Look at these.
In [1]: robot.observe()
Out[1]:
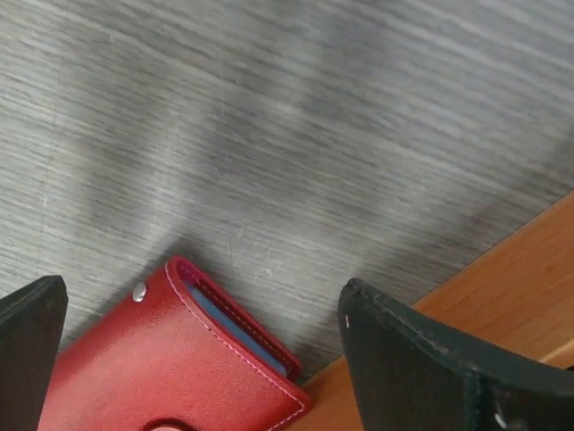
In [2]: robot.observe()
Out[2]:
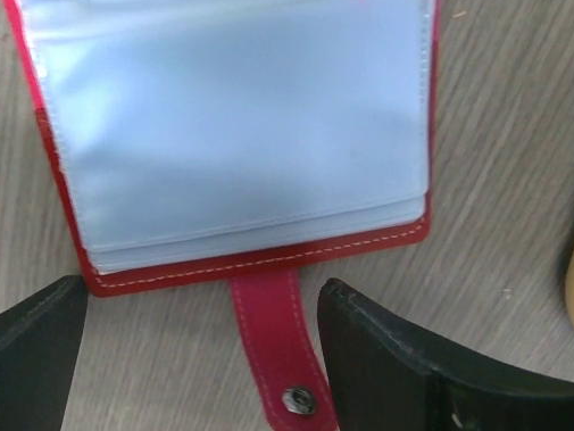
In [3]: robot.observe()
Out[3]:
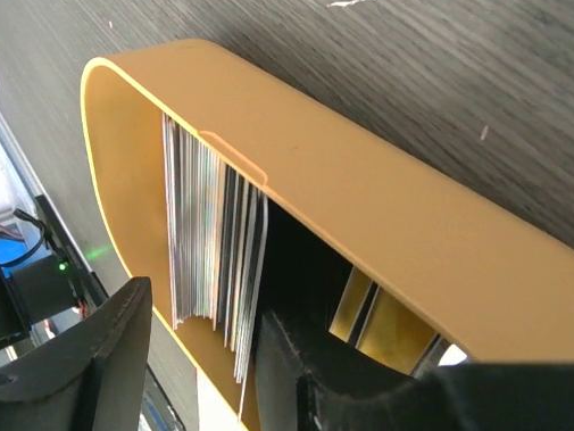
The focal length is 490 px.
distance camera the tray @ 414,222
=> 9.9 cm
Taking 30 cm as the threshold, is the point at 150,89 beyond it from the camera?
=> no
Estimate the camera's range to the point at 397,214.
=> 10.0 cm
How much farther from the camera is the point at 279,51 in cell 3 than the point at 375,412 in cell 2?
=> 4.7 cm
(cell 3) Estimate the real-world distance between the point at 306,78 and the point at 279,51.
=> 1.3 cm
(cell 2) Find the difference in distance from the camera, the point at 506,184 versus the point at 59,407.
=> 4.3 cm
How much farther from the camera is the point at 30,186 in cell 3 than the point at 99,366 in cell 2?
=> 42.1 cm
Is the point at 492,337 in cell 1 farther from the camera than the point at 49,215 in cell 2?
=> yes
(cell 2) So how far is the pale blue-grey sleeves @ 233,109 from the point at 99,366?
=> 9.7 cm
